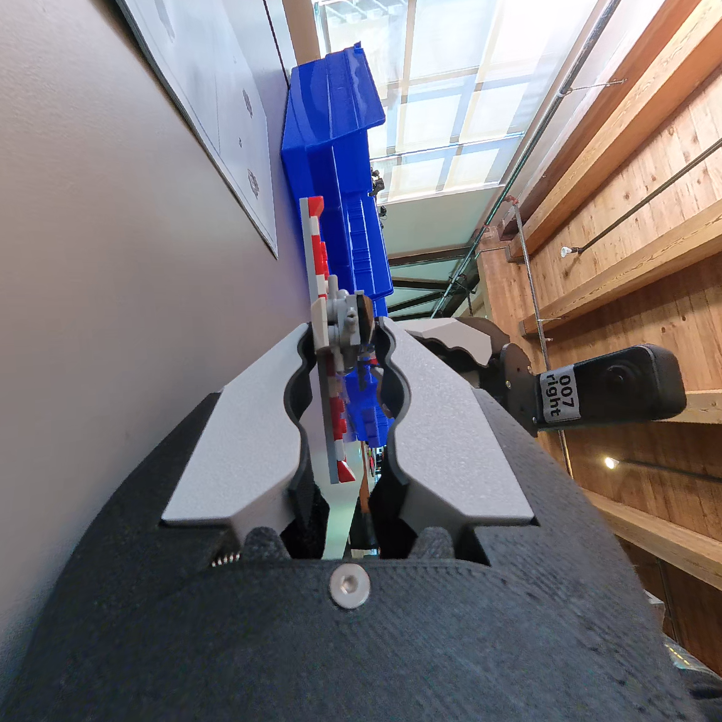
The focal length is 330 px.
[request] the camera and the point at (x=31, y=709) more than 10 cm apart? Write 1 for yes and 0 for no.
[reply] 0
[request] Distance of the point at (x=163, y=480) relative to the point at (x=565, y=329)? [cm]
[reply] 528.7
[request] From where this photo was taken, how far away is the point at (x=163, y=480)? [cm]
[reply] 6.9
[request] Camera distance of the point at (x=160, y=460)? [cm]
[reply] 7.3
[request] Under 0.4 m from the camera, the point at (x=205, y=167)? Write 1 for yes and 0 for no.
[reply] 1
